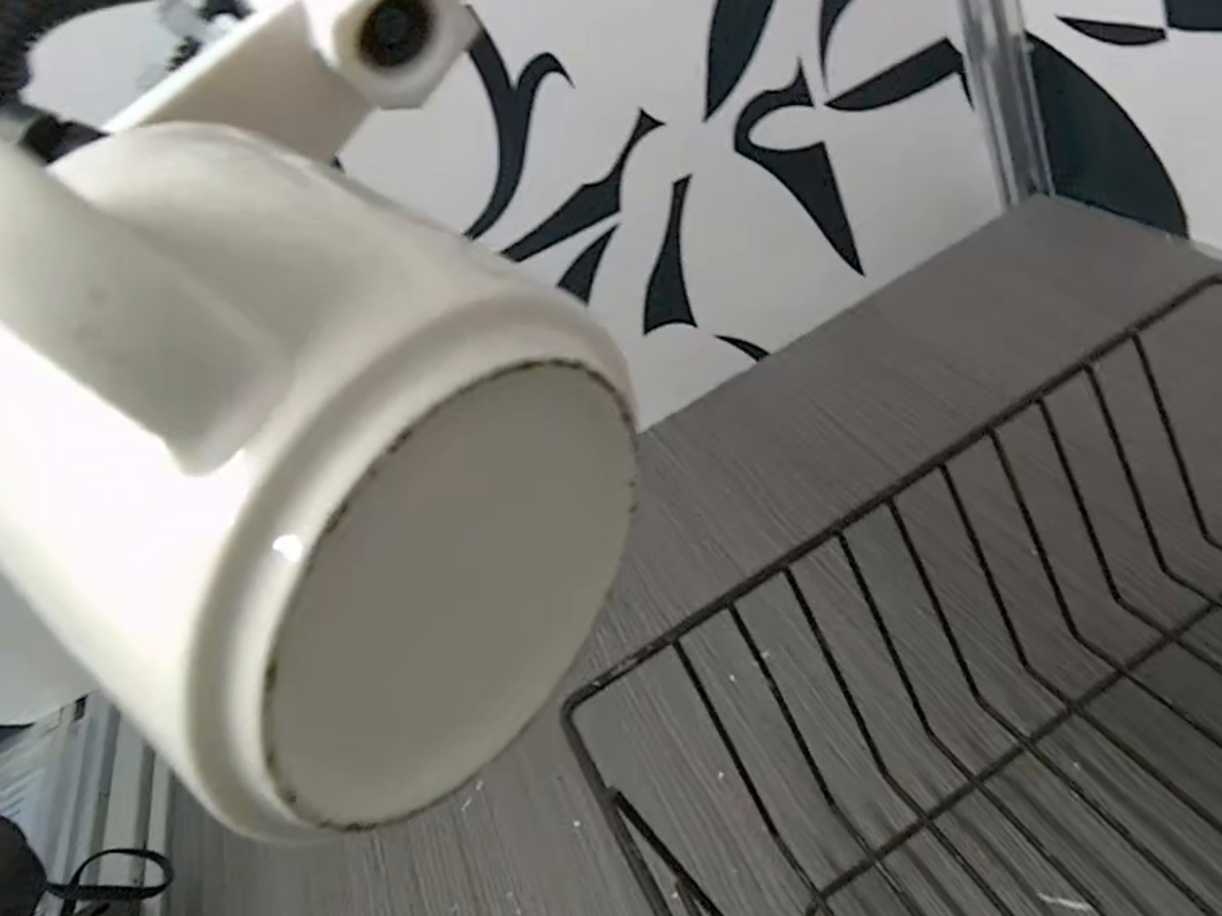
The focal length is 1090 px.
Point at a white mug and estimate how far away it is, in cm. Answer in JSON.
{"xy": [277, 431], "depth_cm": 13.0}
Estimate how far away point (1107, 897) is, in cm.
39.5
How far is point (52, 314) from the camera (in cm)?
12.3
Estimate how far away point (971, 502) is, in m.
0.588
